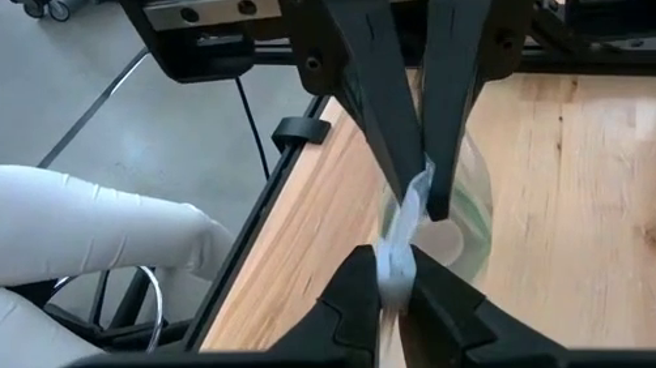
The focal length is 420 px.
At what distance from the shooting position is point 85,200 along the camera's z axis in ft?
2.274

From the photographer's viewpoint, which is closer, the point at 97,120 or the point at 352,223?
the point at 352,223

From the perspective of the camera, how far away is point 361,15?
106 millimetres

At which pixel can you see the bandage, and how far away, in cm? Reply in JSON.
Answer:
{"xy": [396, 272], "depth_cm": 8.7}

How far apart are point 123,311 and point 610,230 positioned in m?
1.089

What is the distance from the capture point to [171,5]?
14.2cm

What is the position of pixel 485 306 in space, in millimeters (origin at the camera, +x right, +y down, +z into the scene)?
(27, 21, 70)

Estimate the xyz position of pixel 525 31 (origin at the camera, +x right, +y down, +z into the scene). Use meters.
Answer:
(0.060, -0.046, 0.127)

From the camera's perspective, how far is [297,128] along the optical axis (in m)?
0.414

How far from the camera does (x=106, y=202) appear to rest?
0.710 metres

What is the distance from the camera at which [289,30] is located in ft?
0.433

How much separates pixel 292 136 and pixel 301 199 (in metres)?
0.071

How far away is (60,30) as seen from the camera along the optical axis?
2649 mm

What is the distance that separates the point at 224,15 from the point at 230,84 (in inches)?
67.57

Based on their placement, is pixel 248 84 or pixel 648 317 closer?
pixel 648 317

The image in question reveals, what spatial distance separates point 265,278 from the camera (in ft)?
1.107

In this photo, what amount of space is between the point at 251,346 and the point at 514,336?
0.278 meters

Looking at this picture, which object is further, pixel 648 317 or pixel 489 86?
pixel 489 86
